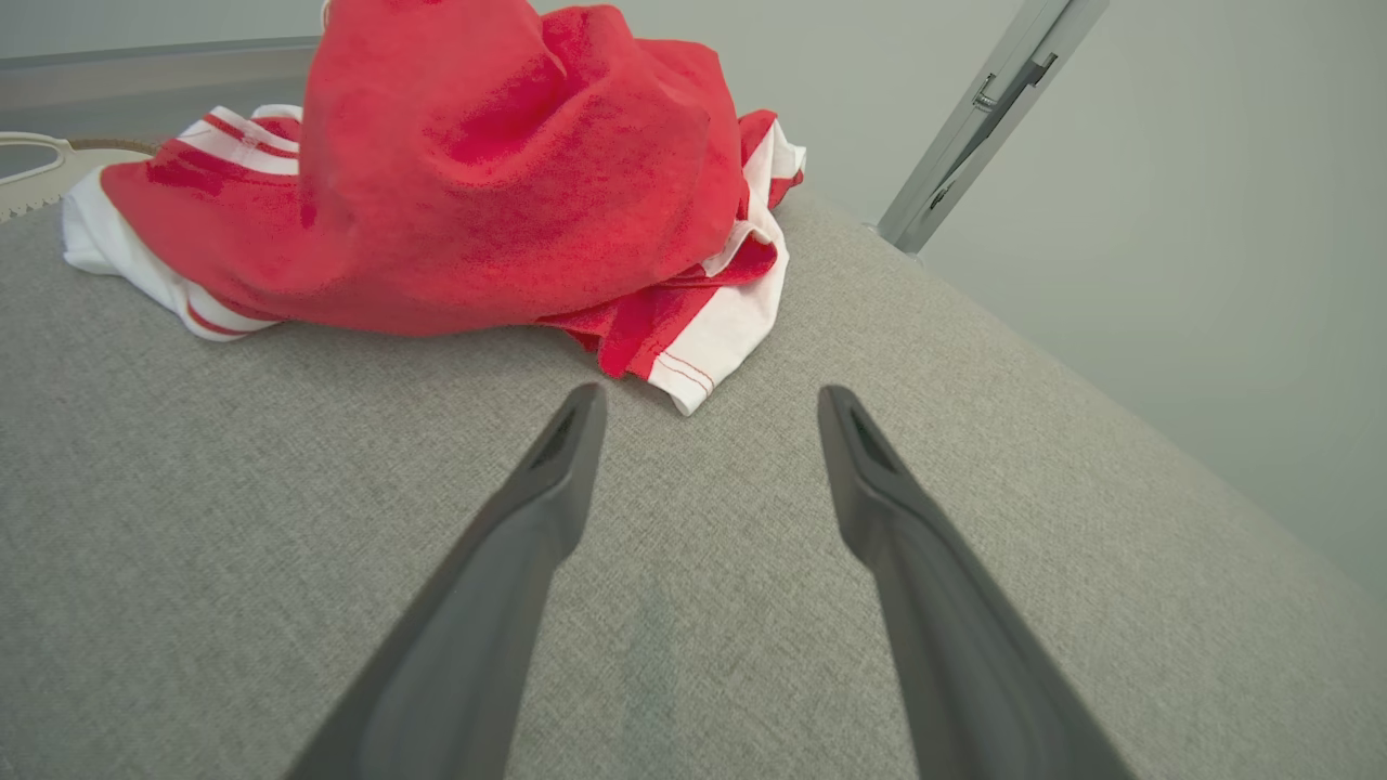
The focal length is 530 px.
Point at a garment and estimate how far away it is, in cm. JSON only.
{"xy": [488, 173], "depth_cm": 13.7}
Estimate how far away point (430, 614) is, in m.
0.060
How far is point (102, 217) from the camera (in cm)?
16.7
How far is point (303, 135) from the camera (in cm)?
14.9
